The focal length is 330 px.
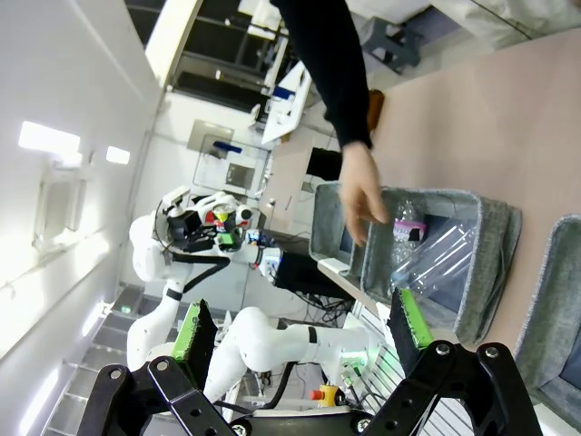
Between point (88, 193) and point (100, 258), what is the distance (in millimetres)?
1186

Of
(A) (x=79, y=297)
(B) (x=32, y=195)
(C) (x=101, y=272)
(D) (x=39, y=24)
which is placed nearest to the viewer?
(D) (x=39, y=24)

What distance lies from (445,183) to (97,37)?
3144 mm

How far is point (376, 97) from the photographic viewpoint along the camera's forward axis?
36.04 inches

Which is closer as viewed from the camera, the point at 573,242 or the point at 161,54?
the point at 573,242

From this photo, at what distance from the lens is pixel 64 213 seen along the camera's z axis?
2.65 metres

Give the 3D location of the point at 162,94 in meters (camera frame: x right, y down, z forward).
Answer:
(-2.447, -2.488, 5.716)

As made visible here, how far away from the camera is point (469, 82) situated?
56.9cm

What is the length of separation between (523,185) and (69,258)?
3704mm

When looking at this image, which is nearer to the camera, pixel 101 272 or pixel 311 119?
pixel 311 119

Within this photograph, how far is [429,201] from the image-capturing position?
577 mm

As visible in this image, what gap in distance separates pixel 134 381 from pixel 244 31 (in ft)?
22.75

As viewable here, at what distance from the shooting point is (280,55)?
5361 millimetres

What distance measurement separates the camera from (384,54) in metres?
2.48

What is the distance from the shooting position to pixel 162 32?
4.97 meters

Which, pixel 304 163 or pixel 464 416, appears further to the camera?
pixel 304 163

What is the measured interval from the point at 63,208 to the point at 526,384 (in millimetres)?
3373

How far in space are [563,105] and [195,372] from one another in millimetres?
555

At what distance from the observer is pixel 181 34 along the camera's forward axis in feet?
16.69

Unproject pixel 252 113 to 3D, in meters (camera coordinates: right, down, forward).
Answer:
(-0.761, -2.225, 6.398)

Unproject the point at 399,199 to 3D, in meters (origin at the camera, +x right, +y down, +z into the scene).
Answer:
(0.218, -0.051, 0.639)

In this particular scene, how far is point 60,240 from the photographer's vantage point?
8.931ft

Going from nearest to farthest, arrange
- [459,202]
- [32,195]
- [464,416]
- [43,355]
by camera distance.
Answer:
[459,202], [464,416], [32,195], [43,355]
